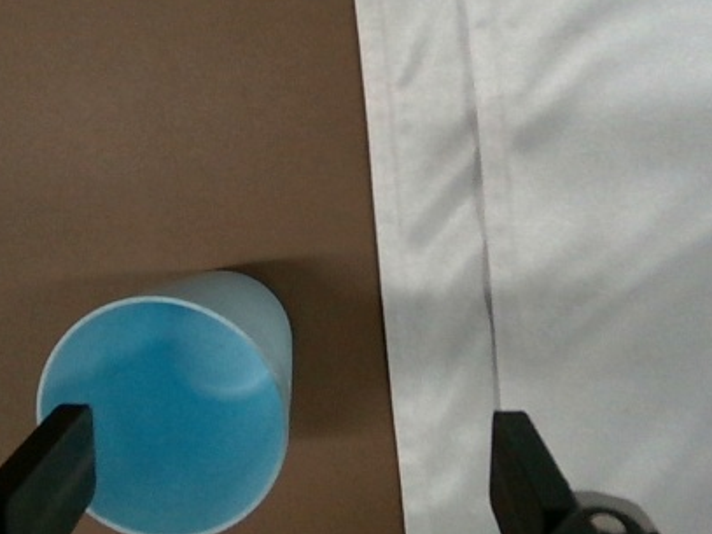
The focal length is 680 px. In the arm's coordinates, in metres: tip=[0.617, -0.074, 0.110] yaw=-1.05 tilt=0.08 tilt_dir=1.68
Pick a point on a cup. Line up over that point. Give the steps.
Cup: at (170, 414)
Spot straight below the gripper: (331, 320)
Gap right in the image: about -0.062 m
Gap up in the image: about -0.032 m
Image right, in the arm's axes = (cos(yaw), sin(yaw)) = (cos(-1.05), sin(-1.05)) = (0.498, -0.867)
Image up, in the arm's axes = (-sin(yaw), cos(yaw)) = (0.867, 0.498)
Move = gap right * image right + gap up * image up = -0.062 * (0.498, -0.867) + (-0.032) * (0.867, 0.498) = (-0.059, 0.038) m
Goal = tip + move = (0.617, -0.074) + (-0.059, 0.038) = (0.558, -0.036) m
Length of the move = sqrt((-0.059)^2 + 0.038^2) = 0.070 m
Lined up before moving (within 0.02 m)? 0.070 >= 0.02, so no
